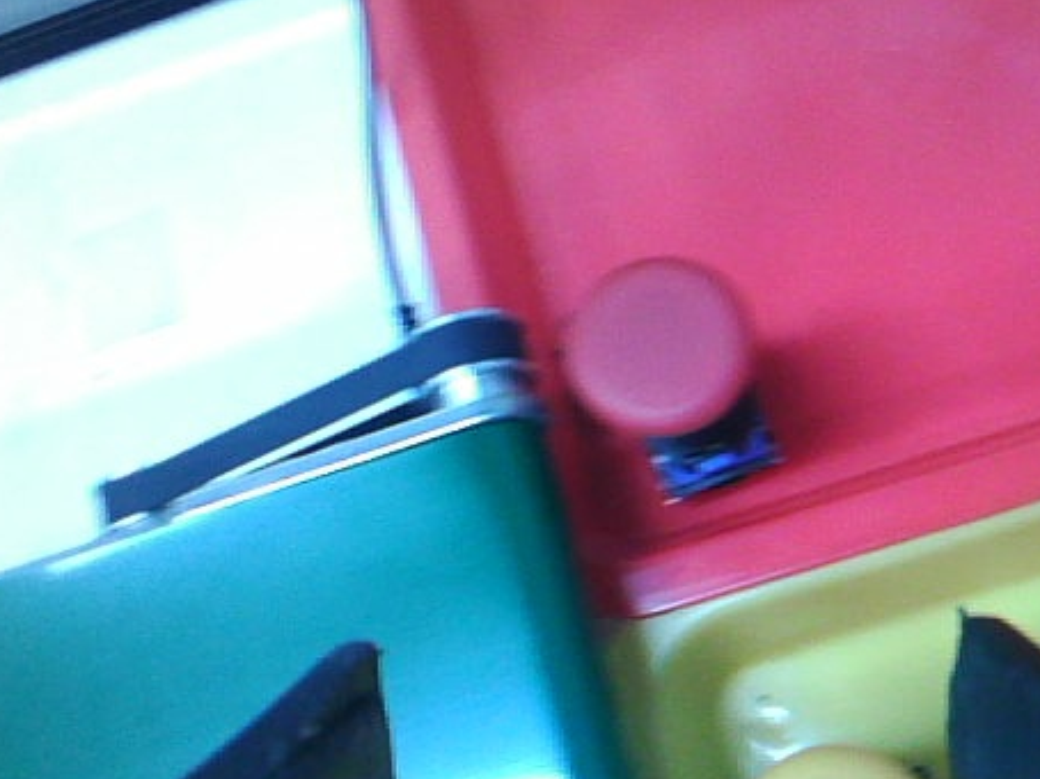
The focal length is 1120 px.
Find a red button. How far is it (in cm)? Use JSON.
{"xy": [656, 344], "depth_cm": 22.5}
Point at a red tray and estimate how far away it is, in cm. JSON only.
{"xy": [1034, 161], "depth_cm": 30.6}
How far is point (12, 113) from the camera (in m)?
0.374
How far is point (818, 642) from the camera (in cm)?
27.8
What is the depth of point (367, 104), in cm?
34.2
